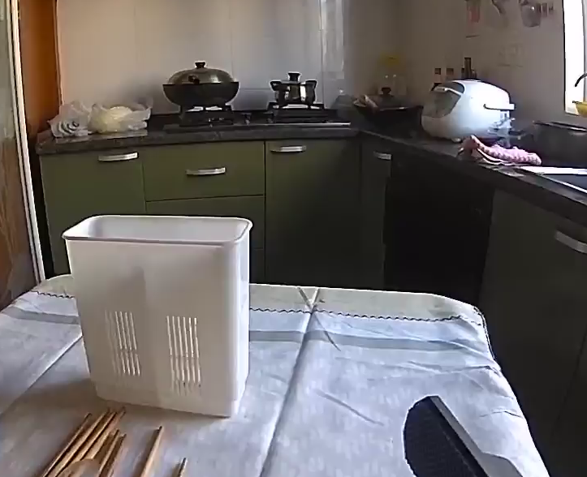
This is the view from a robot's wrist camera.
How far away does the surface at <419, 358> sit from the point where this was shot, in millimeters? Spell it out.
five hundred eight millimetres
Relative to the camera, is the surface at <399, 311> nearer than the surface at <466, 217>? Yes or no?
yes
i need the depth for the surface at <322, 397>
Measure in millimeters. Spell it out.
four hundred forty millimetres
